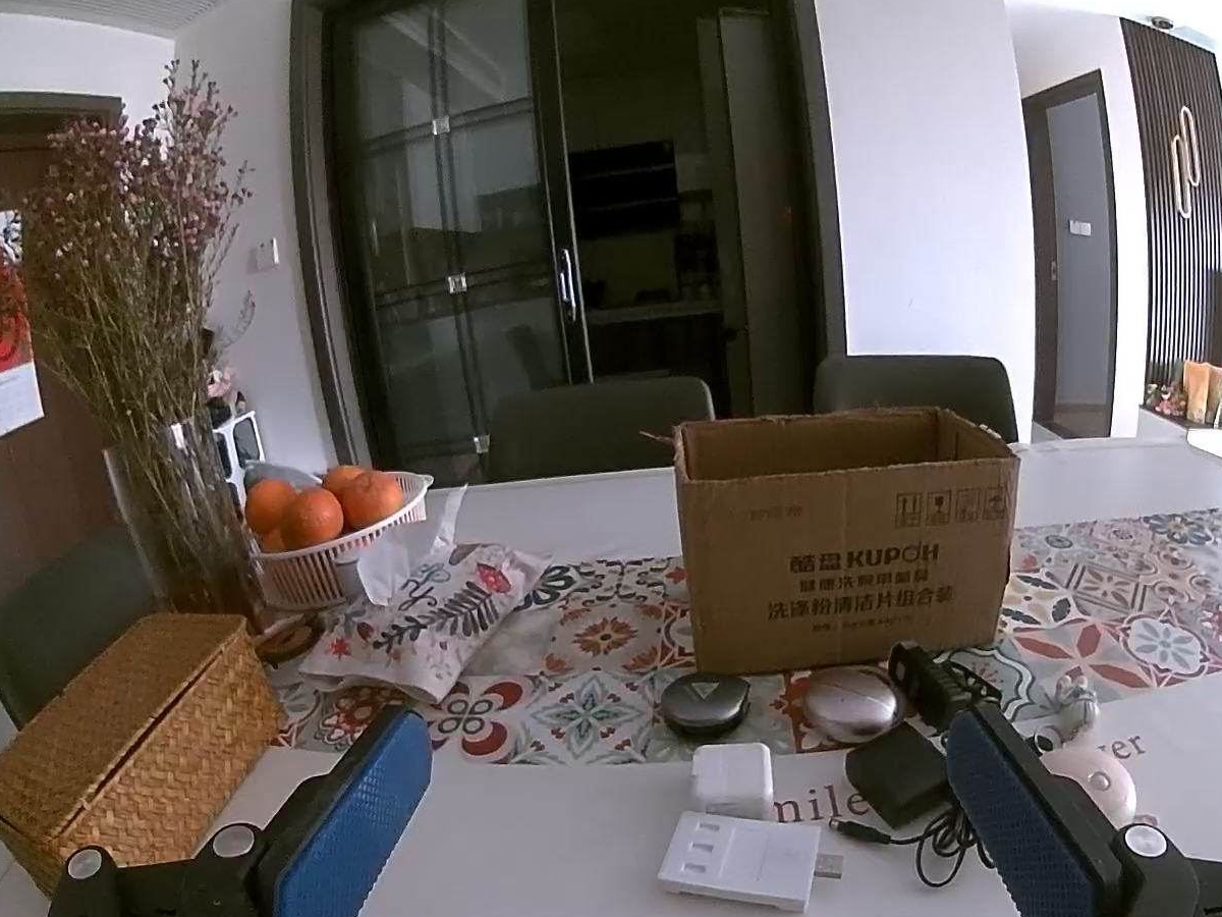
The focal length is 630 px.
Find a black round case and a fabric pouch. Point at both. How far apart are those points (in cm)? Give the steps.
Black round case: at (707, 703), depth ≈ 37.9 cm
Fabric pouch: at (442, 625), depth ≈ 44.8 cm
Offset in the image plane ≈ 20.2 cm
Depth offset = 44.8 - 37.9 = 6.9 cm
Straight-line distance = √(offset in the image plane² + depth offset²) = √(20.2² + 6.9²) = 21.3 cm
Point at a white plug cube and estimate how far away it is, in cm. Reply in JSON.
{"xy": [732, 779], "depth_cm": 31.5}
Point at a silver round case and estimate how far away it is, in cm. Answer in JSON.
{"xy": [854, 703], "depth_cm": 36.2}
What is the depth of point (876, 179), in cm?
141.5
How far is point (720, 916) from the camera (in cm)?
26.3
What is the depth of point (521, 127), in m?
1.47
